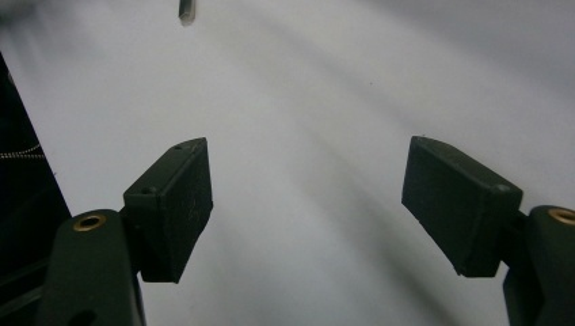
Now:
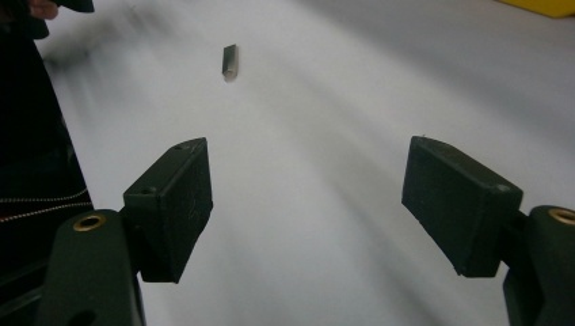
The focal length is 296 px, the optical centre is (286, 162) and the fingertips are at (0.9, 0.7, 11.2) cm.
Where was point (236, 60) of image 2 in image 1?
[193, 3]
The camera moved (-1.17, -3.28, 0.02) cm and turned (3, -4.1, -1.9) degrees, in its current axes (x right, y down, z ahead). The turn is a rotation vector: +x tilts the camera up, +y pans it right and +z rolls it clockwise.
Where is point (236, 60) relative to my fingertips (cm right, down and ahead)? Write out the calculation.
Same point in image 1: (193, 3)
Lens distortion: small
With the camera's turn undone = (193, 3) rotated by (-3, 4.1, 1.9) degrees = (223, 23)
Disparity in y = 23 - 60 = -37 px
Pixels from centre = 23 - 162 = -139 px
Depth = (focal length * move down - pixels from centre * move ahead) / disparity = (296 * (-3.28) - (-139) * 0.02) / (-37) = (-970.88 - (-2.78)) / (-37) = -968.1 / (-37) = 26.2 cm
Right of the camera = (x - centre x) * depth / focal length = (236 - 286) * 26.2 / 296 = -4.4 cm
Down from the camera = (y - centre y) * depth / focal length = (60 - 162) * 26.2 / 296 = -9.0 cm
Offset = (right, down, depth) - fingertips = (-4.4, -9.0, 26.2) - (0.9, 0.7, 11.2) = (-5.3, -9.7, 15.0) cm
Would closing now pinch that exact spot? no
